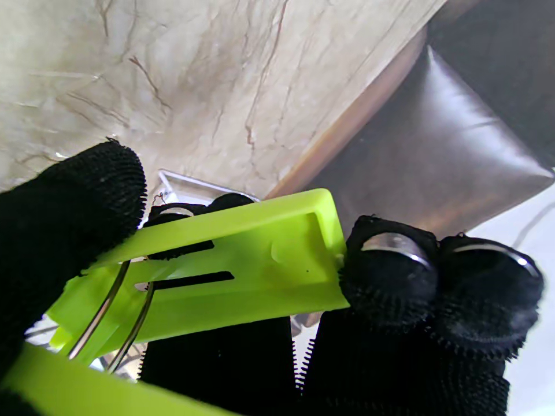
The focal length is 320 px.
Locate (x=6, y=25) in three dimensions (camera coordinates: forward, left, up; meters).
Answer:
(0.137, 0.120, 0.081)

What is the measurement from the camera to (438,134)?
0.37 metres

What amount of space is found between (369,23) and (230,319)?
12.35 inches

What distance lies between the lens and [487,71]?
339 millimetres

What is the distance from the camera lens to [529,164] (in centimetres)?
31.5

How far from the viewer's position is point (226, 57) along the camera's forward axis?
23.3 cm

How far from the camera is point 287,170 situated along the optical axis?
0.49 m

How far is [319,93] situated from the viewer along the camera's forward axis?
0.36 m

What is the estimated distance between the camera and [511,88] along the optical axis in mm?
326

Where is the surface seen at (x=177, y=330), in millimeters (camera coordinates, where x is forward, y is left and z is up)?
(92, 30, -37)

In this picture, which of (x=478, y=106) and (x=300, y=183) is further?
(x=300, y=183)

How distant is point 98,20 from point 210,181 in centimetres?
22.8

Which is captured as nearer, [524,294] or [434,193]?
[524,294]

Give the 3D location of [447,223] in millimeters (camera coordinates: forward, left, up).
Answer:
(363, -193, -18)

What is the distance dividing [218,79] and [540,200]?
0.32 meters

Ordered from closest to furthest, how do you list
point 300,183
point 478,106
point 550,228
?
point 550,228, point 478,106, point 300,183

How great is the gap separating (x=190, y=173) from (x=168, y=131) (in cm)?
8.3

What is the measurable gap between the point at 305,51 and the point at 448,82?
0.19 m

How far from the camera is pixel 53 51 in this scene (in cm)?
15.7

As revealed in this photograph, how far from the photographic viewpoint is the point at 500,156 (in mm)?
331

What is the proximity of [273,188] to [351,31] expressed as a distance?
273 mm

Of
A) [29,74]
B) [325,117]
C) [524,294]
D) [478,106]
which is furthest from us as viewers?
[325,117]
